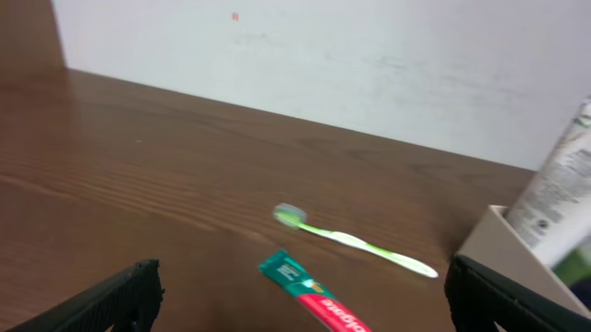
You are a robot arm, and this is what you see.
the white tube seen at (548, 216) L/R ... right
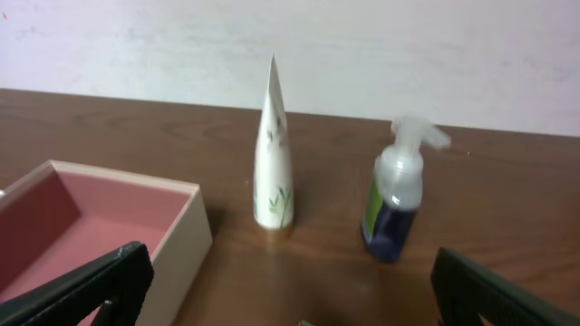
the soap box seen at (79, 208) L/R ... left
